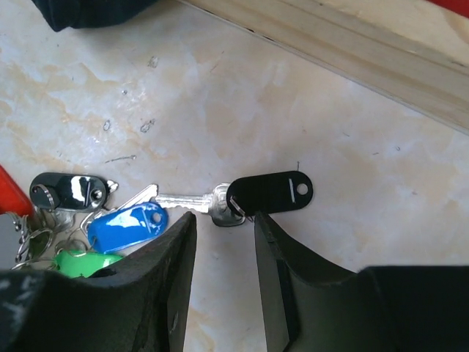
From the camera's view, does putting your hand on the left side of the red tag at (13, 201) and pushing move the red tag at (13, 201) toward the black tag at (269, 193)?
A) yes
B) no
A) yes
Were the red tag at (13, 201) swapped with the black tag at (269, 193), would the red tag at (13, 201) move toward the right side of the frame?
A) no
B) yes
B) yes
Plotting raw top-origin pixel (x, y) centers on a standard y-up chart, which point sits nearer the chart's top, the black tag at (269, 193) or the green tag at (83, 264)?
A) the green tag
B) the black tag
A) the green tag
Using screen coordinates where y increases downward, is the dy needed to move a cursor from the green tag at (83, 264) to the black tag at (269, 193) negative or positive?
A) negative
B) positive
A) negative
